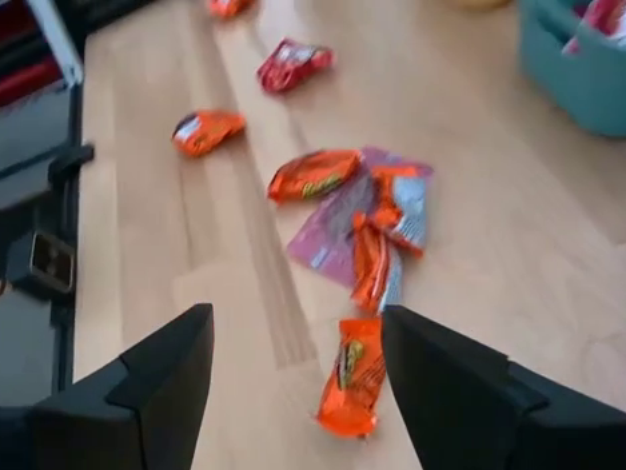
gripper close to the orange packet located at <354, 386>: should it move right or left to line up?
=> Right
Vertically in the image, from the pinkish packet located at <321, 245> to the orange packet located at <354, 386>: up or down?
=> Down
Would you say the pinkish packet located at <321, 245> is to the right of my fingertips?
=> Yes
To get the pinkish packet located at <321, 245> onto the red packet located at <298, 59>, is the required image direction down or up?
=> Up
compared to the orange packet located at <354, 386>, is the red packet located at <298, 59> farther from or closer to the camera?
=> Farther
